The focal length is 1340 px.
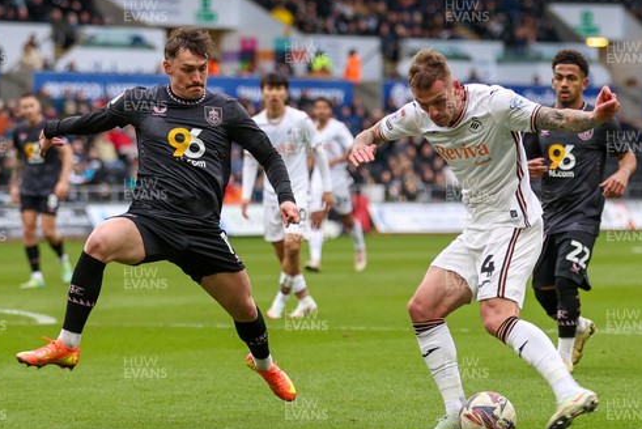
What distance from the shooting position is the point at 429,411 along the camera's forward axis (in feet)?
29.9

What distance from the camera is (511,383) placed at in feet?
33.7

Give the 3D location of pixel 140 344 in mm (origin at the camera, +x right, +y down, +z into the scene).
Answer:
(-1789, 1290, 13327)

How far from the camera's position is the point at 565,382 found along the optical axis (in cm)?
759

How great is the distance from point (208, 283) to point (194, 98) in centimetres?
123

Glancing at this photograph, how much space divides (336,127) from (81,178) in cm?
1262

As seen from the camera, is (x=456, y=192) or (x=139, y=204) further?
(x=456, y=192)

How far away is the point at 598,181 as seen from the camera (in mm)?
11412

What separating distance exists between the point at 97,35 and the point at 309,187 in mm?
23758

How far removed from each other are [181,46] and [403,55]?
37188mm

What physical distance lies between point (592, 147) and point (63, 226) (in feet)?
74.0

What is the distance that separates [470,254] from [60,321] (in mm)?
7990

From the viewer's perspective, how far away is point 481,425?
25.6ft

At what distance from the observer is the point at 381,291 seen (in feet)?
63.7

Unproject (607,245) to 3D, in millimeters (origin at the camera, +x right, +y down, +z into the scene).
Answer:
(6738, 723, 31641)

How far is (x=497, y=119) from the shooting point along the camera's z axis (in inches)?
320

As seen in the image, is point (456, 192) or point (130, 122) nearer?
point (130, 122)

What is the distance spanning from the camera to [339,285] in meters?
20.4

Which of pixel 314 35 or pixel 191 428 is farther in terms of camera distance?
pixel 314 35

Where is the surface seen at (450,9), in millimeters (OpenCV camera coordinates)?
(4562, -7212, 47292)

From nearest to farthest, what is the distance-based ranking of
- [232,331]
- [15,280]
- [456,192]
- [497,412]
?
[497,412] < [232,331] < [15,280] < [456,192]

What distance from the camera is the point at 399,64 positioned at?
45.3 meters

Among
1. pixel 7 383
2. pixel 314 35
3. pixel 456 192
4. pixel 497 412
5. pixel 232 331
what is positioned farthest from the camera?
pixel 314 35
